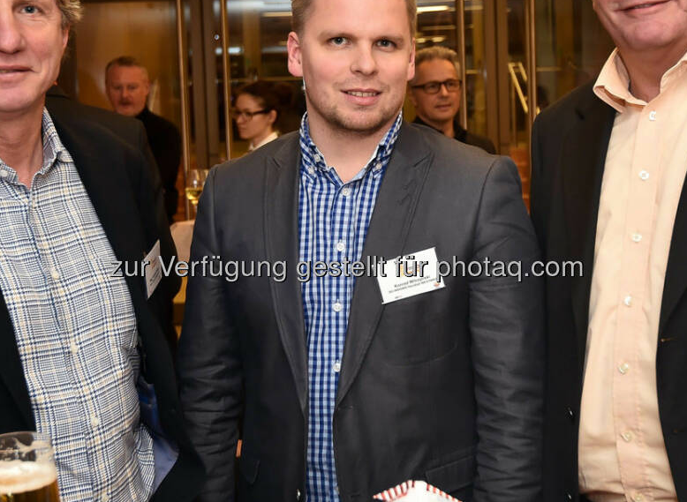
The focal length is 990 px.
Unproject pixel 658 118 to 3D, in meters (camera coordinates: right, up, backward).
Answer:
(0.58, 0.24, -1.80)

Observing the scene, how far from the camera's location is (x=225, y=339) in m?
2.05

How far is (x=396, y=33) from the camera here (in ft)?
6.40

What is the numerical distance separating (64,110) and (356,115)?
194 cm

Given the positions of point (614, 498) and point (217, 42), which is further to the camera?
point (217, 42)

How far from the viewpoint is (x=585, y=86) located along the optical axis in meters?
2.06

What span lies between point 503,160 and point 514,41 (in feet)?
24.4

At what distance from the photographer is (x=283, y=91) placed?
5.68 meters

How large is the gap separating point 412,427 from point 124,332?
1.86 feet

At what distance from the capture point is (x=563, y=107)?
82.6 inches

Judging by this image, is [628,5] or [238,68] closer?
[628,5]

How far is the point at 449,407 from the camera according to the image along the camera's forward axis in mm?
1910

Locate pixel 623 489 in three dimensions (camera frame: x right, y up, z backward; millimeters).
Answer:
(497, -422, -1769)

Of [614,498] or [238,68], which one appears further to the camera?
[238,68]

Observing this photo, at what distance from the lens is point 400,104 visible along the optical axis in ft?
6.47

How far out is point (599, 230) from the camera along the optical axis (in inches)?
72.7

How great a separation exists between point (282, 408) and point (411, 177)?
52 cm

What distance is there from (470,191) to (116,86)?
5.36 m

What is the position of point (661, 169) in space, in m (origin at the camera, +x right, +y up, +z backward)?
(0.58, 0.15, -1.77)

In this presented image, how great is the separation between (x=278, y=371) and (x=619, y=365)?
25.3 inches

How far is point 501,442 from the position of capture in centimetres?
188
